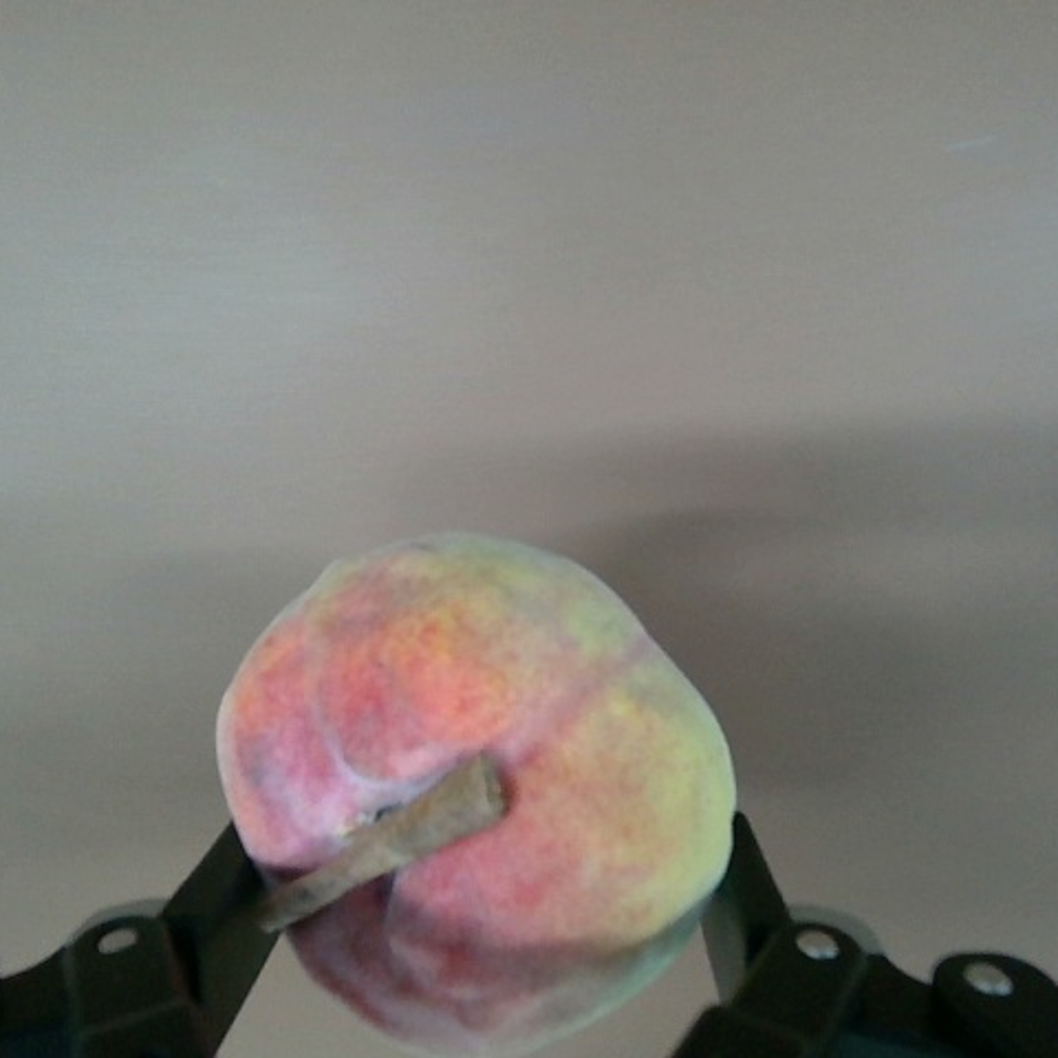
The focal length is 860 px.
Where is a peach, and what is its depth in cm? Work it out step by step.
Position in the image: (430, 651)
Edges: (306, 594), (633, 990)
Size in the image = sqrt((633 - 306)**2 + (990 - 594)**2) = 514 px
True size ~ 7.3 cm
Distance from the camera = focal length * true size / size in the image = 860 * 7.3 / 514 = 12.2 cm
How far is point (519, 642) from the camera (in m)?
0.117
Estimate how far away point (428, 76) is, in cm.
22.4
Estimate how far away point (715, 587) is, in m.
0.246
